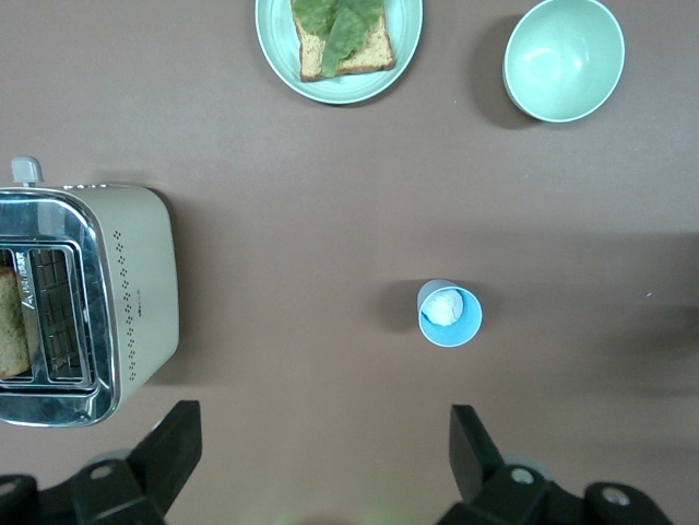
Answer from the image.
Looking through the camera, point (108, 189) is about 18.9 in away.
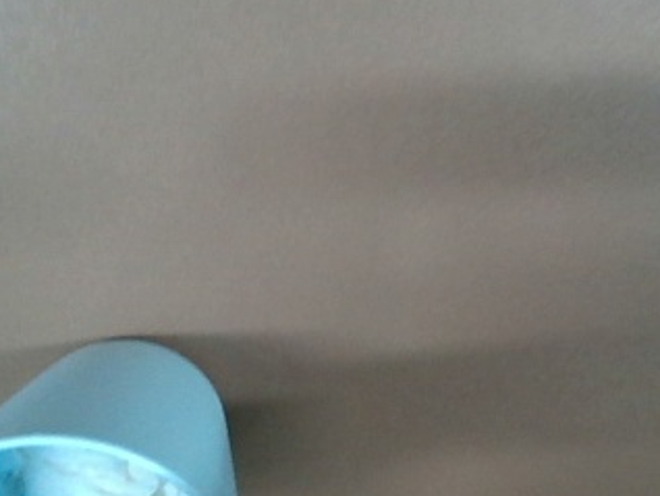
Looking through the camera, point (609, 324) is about 9.7 in away.
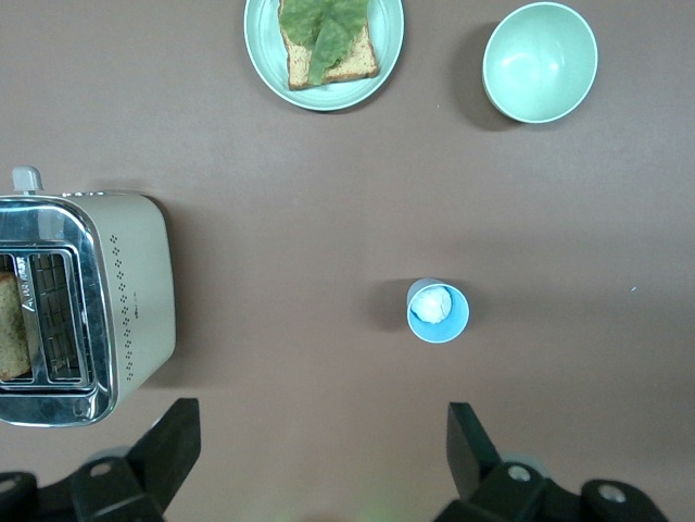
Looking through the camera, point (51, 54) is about 21.7 in away.
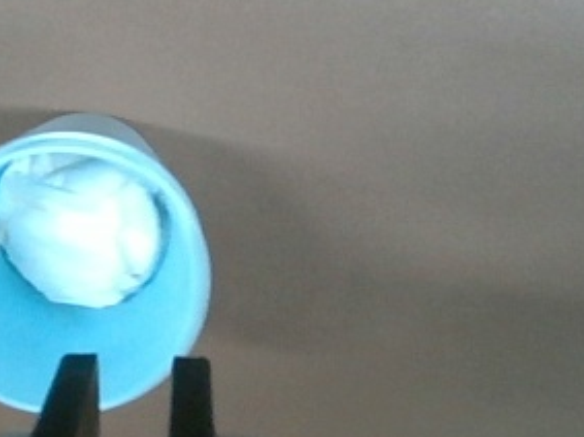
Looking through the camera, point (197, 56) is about 11.4 in away.
